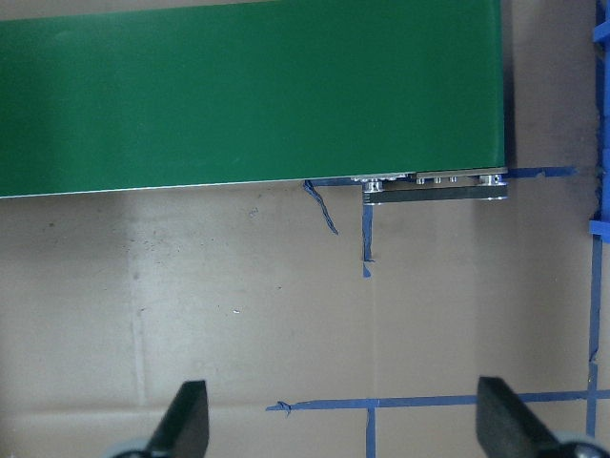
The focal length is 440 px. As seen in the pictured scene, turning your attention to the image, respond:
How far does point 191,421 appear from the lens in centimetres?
12.6

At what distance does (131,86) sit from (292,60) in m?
0.141

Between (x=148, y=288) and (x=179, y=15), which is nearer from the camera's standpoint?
(x=179, y=15)

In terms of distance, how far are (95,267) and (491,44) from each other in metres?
0.439

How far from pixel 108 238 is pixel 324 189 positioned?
0.764 ft

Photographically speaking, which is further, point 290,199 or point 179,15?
point 290,199

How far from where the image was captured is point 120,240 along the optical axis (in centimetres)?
46.7

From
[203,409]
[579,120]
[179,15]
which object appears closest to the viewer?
[203,409]

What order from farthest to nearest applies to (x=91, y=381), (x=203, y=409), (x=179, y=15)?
1. (x=91, y=381)
2. (x=179, y=15)
3. (x=203, y=409)

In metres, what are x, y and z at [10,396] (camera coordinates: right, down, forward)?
(-0.327, 0.185, 0.486)

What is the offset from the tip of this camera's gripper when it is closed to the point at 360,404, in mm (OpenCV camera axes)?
(46, 132, 321)

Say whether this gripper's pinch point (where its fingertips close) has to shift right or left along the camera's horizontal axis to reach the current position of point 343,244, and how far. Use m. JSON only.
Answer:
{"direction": "right", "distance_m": 0.027}

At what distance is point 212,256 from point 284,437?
0.215m

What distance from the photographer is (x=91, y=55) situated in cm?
38.1

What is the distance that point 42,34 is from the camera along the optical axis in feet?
1.246

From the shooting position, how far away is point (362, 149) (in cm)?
38.2

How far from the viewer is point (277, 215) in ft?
1.514

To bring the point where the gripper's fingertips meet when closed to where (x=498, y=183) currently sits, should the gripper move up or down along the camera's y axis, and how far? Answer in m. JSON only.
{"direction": "up", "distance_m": 0.097}

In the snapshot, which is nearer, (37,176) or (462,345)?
(37,176)

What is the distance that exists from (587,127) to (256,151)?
0.336 meters

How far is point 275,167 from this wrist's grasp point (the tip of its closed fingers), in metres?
0.254

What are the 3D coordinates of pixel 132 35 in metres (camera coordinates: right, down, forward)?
(-0.150, -0.165, 0.378)

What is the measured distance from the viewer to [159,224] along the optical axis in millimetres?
464

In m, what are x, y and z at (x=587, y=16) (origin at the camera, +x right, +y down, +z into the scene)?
(0.279, -0.211, 0.437)

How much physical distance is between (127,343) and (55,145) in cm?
21.9

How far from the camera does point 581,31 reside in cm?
43.9

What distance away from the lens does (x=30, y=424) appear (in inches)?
19.26
